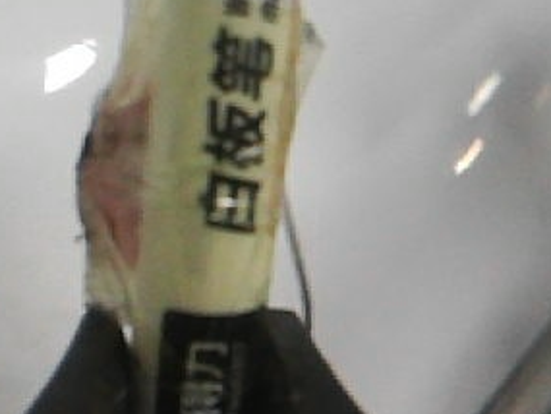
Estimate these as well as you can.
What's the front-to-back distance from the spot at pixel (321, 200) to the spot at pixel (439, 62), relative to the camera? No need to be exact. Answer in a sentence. The spot at pixel (439, 62) is farther by 37 mm.
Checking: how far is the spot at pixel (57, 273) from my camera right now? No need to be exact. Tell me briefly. Approximately 192 mm.
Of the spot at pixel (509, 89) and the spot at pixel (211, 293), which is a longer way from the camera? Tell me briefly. The spot at pixel (509, 89), by depth.
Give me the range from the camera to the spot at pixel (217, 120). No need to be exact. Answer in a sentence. It's about 94 mm away.
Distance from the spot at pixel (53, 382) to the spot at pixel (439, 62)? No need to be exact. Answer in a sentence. It's about 202 mm.
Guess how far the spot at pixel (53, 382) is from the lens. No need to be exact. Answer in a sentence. The camera is 94 mm from the spot at pixel (53, 382).
